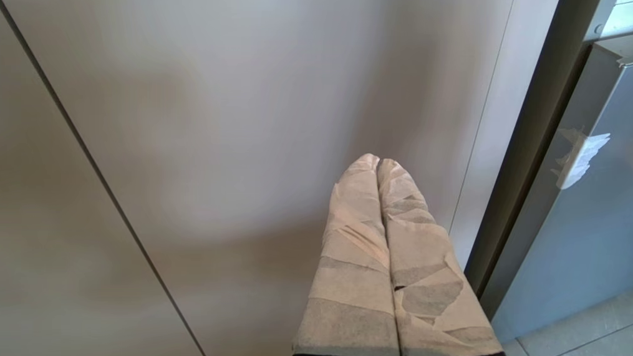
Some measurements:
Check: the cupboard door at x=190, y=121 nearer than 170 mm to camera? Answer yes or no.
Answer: No.
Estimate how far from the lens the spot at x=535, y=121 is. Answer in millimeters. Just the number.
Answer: 569
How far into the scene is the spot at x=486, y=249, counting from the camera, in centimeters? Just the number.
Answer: 76.9
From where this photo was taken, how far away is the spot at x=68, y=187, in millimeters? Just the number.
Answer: 384
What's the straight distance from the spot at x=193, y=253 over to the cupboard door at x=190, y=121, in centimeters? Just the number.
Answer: 18.9
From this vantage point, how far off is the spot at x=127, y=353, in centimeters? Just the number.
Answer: 59.7
